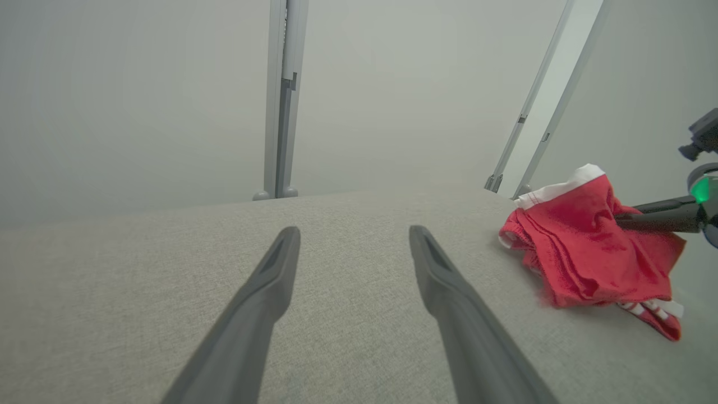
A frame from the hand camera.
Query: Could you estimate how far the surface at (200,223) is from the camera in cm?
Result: About 27.4 cm
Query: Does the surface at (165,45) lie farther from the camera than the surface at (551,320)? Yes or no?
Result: Yes
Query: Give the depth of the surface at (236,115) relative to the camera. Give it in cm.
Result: About 53.0 cm
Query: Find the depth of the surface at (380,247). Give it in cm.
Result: About 28.4 cm
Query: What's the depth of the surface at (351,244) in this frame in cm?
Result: About 28.0 cm
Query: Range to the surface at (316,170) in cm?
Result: About 70.3 cm
